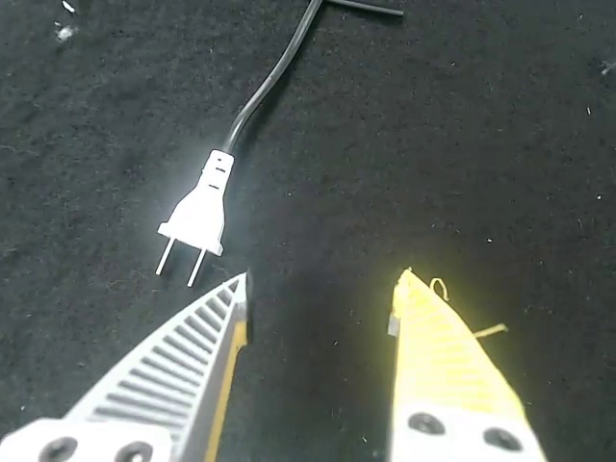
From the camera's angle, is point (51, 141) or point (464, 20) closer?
point (51, 141)

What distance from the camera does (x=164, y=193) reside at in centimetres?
17.7

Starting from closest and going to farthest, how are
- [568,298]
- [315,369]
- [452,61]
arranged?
1. [315,369]
2. [568,298]
3. [452,61]

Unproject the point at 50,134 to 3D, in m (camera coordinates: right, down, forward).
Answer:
(-0.099, -0.036, 0.177)

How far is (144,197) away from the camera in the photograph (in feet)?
0.575

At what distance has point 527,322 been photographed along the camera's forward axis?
183 millimetres

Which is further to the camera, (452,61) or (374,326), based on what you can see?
(452,61)

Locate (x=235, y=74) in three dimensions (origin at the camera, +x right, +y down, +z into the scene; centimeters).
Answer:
(-2.7, -6.6, 19.4)

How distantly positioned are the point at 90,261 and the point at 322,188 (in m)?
0.096

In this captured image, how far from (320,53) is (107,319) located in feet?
0.477

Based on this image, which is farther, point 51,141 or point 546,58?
point 546,58

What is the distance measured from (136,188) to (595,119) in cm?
21.7

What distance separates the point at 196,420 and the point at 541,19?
0.817 ft

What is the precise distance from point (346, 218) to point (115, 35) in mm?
128

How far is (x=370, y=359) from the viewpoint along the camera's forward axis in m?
0.171

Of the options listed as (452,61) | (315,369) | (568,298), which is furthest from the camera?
(452,61)

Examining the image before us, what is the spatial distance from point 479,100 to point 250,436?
0.580ft

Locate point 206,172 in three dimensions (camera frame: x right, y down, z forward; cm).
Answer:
(-3.5, -2.0, 16.8)

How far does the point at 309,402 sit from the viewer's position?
164mm

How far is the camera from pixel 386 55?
207 millimetres

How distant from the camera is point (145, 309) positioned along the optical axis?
16.5 cm

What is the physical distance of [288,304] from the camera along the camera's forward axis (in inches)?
6.77

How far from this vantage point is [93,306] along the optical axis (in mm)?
163
